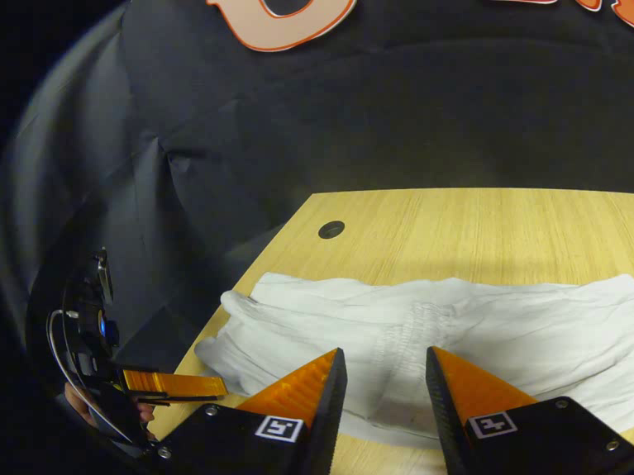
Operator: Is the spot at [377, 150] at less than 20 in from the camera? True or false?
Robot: true
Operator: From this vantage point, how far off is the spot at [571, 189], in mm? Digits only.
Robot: 281
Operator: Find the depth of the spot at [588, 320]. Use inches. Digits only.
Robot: 5.7
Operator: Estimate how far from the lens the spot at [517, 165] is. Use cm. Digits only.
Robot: 30.8
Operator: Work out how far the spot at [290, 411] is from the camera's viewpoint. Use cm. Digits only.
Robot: 8.0
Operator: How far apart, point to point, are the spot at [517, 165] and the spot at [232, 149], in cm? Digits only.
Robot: 54.9
